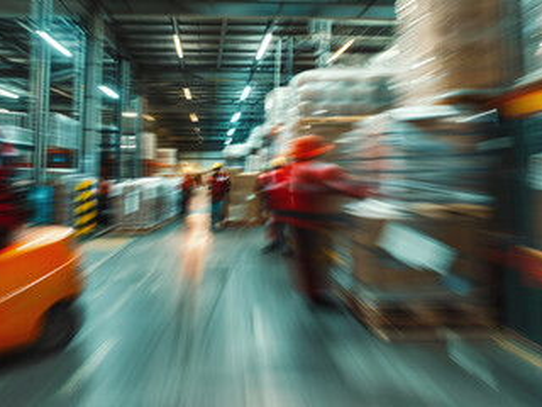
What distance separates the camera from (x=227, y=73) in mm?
15669

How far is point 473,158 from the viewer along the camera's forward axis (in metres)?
2.91

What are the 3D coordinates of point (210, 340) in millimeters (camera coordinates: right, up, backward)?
(-450, -1000, -2946)

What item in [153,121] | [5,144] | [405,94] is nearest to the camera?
[5,144]

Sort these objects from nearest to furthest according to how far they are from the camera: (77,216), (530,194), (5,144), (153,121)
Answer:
(5,144), (530,194), (77,216), (153,121)

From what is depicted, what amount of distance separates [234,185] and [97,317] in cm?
735

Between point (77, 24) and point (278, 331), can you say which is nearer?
point (278, 331)

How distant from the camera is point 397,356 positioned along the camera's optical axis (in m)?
2.71

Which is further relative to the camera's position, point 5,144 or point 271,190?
point 271,190

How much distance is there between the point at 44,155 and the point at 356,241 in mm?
6253

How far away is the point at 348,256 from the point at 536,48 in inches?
74.5

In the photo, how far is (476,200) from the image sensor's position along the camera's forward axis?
115 inches

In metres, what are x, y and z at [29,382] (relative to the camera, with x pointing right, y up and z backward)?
(-1.36, -1.00, -2.17)

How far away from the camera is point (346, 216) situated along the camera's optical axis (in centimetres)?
345

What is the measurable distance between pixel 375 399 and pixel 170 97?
20.2 metres

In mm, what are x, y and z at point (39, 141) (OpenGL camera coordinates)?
(-4120, 1098, -6889)

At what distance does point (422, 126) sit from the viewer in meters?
2.91

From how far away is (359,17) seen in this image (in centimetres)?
1014

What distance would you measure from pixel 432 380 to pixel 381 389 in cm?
34

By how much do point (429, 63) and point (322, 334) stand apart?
2.18 meters

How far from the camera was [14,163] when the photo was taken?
2424 millimetres

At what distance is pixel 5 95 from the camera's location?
541 inches

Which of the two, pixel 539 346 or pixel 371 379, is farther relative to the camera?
pixel 539 346
